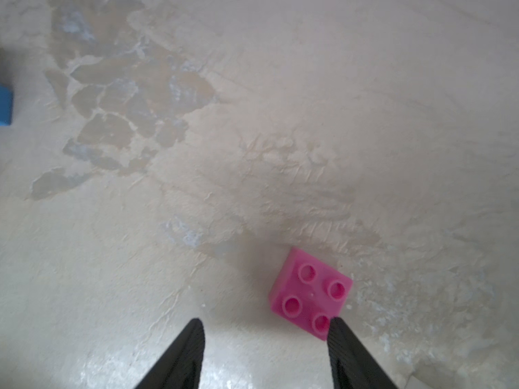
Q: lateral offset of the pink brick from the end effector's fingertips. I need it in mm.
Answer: right: 21
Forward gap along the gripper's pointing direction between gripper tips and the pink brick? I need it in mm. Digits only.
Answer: 23
